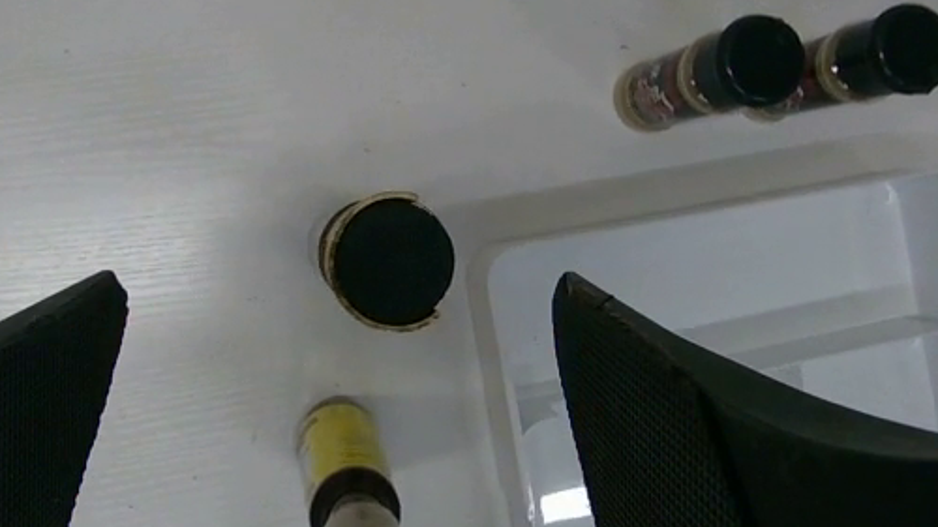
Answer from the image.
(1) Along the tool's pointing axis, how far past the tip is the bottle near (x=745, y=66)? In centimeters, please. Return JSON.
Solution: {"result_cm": 16.2}
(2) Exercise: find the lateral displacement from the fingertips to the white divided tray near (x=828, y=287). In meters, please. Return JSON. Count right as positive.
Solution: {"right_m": 0.274}
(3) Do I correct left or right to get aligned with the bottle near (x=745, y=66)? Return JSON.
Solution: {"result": "right"}
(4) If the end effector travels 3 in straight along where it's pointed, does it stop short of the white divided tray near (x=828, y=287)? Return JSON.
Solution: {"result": true}
